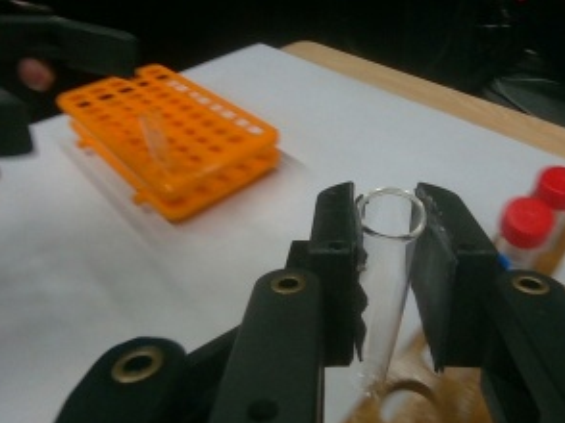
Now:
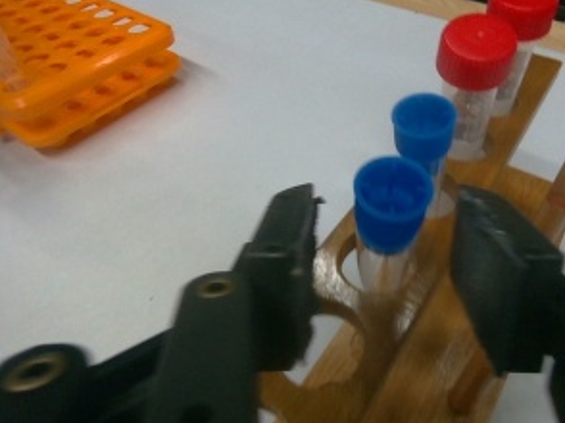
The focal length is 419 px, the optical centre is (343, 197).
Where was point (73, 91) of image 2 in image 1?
[204, 179]
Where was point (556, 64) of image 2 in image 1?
out of view
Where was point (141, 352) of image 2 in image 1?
on the gripper
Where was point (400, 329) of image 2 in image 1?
[464, 408]
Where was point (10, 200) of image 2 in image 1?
[147, 259]
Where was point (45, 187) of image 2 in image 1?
[172, 251]
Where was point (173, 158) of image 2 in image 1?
[272, 238]
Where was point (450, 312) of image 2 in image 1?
hidden
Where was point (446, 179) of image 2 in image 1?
hidden
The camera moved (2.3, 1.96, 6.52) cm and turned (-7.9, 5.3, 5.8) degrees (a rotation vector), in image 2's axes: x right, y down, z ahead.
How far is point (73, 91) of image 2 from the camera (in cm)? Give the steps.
Match in image 1: (204, 179)
Lens distortion: small
Without the rotation = (204, 179) rotated by (7.9, -5.3, -5.8) degrees = (153, 136)
Parallax in x = 153 - 73 = 80 px
Pixels from centre = 153 - 343 = -190 px
Depth = (focal length * move right - pixels from centre * move ahead) / parallax = (419 * 2.3 - (-190) * 6.52) / 80 = (963.7 - (-1238.8)) / 80 = 2202.5 / 80 = 27.5 cm
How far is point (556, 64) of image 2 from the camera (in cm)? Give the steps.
Match in image 1: out of view, so can't triangulate
Depth by eye ≈ 18.5 cm
